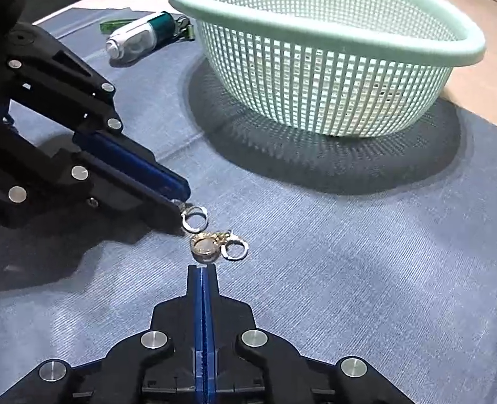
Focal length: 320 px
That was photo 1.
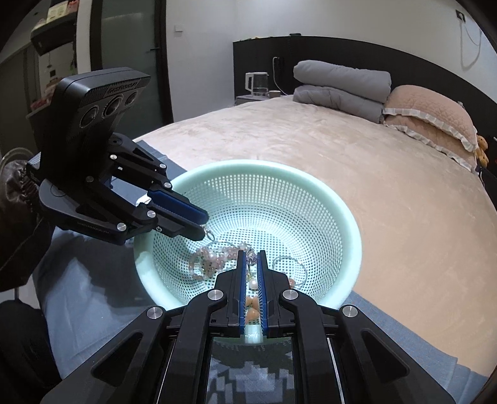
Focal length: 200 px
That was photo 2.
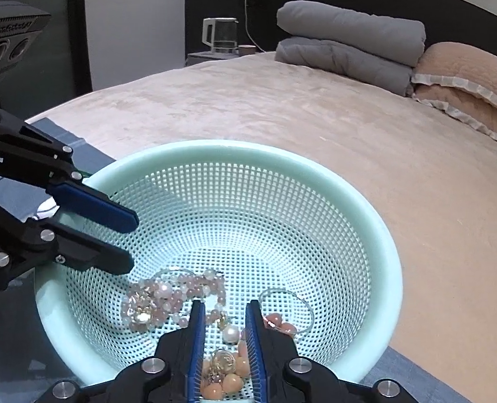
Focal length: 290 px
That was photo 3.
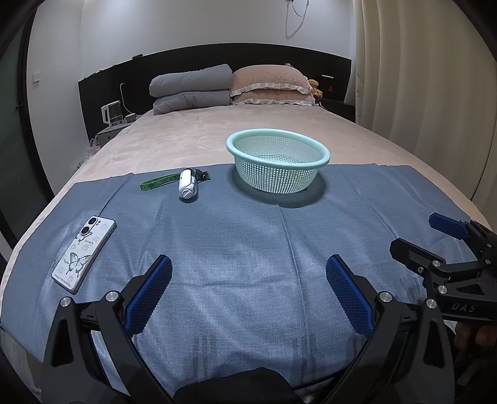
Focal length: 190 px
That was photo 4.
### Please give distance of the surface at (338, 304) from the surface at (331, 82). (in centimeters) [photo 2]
122.6 cm

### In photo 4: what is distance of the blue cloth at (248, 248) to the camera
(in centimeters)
25.4 cm

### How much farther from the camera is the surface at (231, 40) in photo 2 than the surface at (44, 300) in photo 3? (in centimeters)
150.8 cm

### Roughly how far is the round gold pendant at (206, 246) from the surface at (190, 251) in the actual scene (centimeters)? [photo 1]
0.7 cm

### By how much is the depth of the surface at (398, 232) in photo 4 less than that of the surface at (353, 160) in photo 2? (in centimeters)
17.1 cm

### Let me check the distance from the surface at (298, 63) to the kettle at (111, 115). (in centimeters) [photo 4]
182.6 cm

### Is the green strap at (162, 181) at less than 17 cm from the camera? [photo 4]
no

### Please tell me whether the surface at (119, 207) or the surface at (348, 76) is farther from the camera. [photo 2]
the surface at (348, 76)

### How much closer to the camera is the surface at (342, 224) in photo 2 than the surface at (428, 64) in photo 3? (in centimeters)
72.6 cm

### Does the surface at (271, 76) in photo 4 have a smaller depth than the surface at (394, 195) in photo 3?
no

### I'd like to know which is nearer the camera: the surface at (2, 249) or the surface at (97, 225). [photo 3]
the surface at (2, 249)

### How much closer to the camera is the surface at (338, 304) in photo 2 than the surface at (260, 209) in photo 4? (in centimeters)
21.0 cm

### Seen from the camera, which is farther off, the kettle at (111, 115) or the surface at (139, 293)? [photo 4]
the kettle at (111, 115)

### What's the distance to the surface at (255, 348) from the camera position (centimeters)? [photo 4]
14.9 cm

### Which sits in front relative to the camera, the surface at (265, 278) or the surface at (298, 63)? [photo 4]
the surface at (265, 278)

